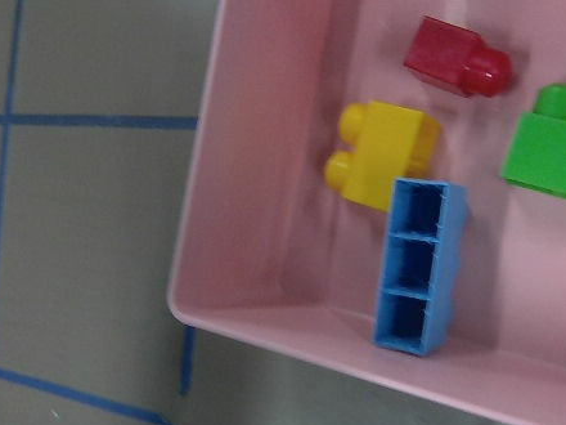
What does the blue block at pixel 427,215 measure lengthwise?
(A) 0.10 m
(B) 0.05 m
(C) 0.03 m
A
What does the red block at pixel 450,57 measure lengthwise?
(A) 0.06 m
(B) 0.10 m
A
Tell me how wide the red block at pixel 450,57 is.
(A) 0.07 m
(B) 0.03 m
B
